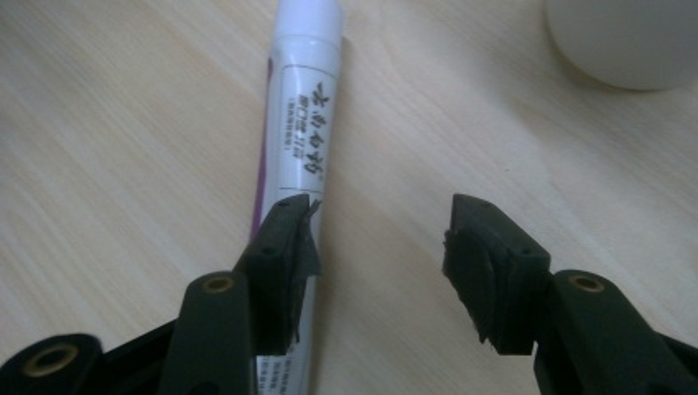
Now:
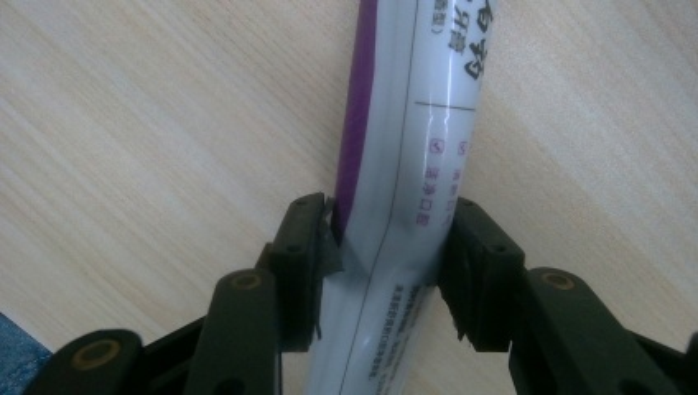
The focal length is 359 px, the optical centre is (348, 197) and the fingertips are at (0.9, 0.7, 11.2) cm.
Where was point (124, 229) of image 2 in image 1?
[98, 297]
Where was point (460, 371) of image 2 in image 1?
out of view
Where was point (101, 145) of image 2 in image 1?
[95, 233]
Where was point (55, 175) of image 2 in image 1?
[57, 255]
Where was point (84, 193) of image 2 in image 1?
[75, 267]
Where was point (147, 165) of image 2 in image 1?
[124, 244]
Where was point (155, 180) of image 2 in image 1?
[129, 256]
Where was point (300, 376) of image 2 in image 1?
out of view
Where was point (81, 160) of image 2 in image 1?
[78, 243]
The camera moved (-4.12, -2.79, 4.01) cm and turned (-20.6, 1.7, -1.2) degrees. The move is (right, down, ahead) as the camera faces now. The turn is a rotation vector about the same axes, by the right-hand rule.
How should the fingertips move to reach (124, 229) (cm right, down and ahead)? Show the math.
Match in image 1: (98, 297)
Lens distortion: small
With the camera's turn undone = (98, 297) rotated by (20.6, -1.7, 1.2) degrees = (89, 161)
Shift in y = 161 - 229 = -68 px
Pixels from centre = 161 - 197 = -36 px
Depth = (focal length * move down - pixels from centre * move ahead) / shift = (359 * (-2.79) - (-36) * 4.01) / (-68) = (-1001.61 - (-144.36)) / (-68) = -857.25 / (-68) = 12.6 cm
Right of the camera = (x - centre x) * depth / focal length = (124 - 348) * 12.6 / 359 = -7.9 cm
Down from the camera = (y - centre y) * depth / focal length = (229 - 197) * 12.6 / 359 = 1.1 cm
Offset = (right, down, depth) - fingertips = (-7.9, 1.1, 12.6) - (0.9, 0.7, 11.2) = (-8.8, 0.4, 1.4) cm
Between the fingers? no
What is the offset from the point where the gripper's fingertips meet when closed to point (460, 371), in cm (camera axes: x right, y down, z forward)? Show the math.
Match in image 1: out of view, so can't triangulate
Depth ≈ 12.7 cm
Right of the camera = (x - centre x) * depth / focal length = (460 - 348) * 12.7 / 359 = 4.0 cm
Down from the camera = (y - centre y) * depth / focal length = (371 - 197) * 12.7 / 359 = 6.2 cm
Offset = (right, down, depth) - fingertips = (4.0, 6.2, 12.7) - (0.9, 0.7, 11.2) = (3.1, 5.5, 1.5) cm
Between the fingers? no
